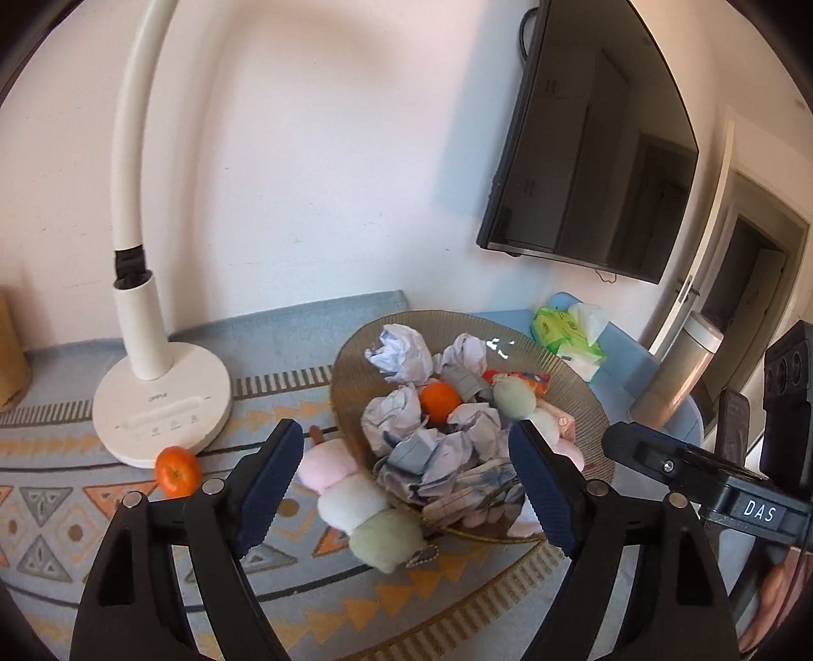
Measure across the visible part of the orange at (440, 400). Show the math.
True size ≈ 3.2 cm
Edges: (423, 411), (456, 391)
Size in pixels = √((456 − 423)² + (411 − 391)²) = 39 px
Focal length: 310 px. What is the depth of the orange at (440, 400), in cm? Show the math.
Distance from the camera = focal length × true size / size in pixels = 310 × 3.2 / 39 = 25.4 cm
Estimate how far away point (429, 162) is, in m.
0.345
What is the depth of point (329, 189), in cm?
31.1
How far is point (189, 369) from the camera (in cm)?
26.4
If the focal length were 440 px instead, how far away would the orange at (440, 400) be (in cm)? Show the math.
Distance from the camera = focal length × true size / size in pixels = 440 × 3.2 / 39 = 36.1 cm
